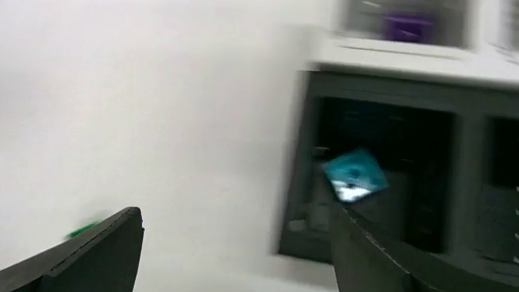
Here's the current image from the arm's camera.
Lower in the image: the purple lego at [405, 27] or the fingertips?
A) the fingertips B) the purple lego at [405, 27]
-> A
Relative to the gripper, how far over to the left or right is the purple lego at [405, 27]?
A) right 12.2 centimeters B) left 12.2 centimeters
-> A
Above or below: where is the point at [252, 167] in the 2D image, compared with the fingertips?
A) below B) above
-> B
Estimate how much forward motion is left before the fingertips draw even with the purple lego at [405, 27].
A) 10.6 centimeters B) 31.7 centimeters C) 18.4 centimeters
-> C
